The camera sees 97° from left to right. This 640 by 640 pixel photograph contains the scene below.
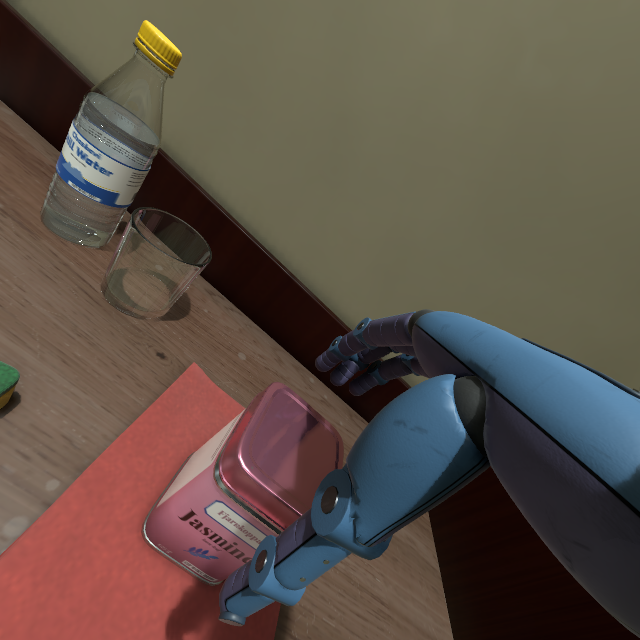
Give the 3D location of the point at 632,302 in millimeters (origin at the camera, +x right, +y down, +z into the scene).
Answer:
(417, -23, 375)

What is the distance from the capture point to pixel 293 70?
1.071ft

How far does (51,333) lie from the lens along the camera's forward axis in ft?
0.767

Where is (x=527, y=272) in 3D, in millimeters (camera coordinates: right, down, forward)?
(280, -64, 379)

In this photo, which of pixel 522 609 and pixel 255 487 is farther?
pixel 522 609

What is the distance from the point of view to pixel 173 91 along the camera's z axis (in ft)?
1.156

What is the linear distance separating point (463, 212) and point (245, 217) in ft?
0.966

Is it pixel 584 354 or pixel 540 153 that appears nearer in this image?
pixel 540 153

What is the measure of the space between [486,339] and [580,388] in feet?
0.095

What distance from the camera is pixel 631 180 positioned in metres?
0.322

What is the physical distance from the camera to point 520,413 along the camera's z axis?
6.4 centimetres

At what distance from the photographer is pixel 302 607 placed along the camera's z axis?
23.5 cm

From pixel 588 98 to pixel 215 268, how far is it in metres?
0.489

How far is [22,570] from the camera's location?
14.5 centimetres

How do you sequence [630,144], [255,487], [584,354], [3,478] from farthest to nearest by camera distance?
[584,354] > [630,144] > [3,478] > [255,487]

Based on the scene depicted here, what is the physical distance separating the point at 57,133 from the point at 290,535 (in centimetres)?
55.1

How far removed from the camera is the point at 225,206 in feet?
1.315

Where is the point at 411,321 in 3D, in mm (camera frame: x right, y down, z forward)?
(44, 1, 135)

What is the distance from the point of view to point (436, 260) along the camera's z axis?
38.9 cm

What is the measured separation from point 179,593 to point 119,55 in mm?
552

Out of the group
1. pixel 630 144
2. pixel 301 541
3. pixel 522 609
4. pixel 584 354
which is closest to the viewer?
pixel 301 541

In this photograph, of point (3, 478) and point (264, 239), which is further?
point (264, 239)

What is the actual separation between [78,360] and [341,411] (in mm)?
350
